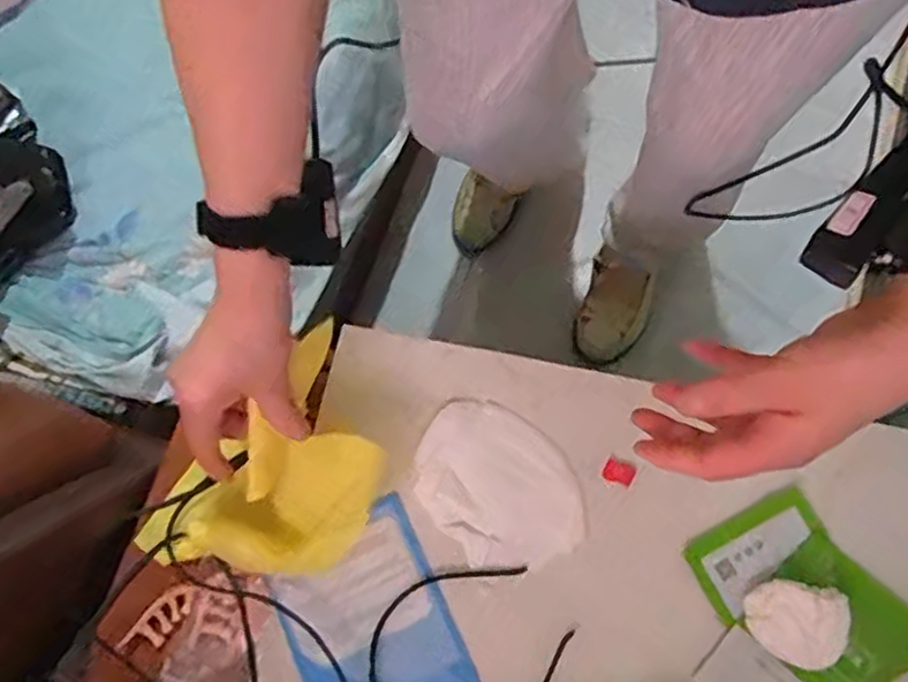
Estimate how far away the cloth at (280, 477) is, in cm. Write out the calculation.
Opposite edges: (333, 322), (141, 550)
True size: about 23.0 cm
Apparent size = sqrt((333 - 141)^2 + (550 - 322)^2) = 298 px
Focal length: about 750 px
Depth = focal length * true size / apparent size = 750 * 23.0 / 298 = 57.9 cm
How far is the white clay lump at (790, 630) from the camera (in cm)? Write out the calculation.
Opposite edges: (744, 623), (851, 623)
True size: about 7.4 cm
Apparent size = 851 - 744 = 107 px
Depth = focal length * true size / apparent size = 750 * 7.4 / 107 = 51.9 cm
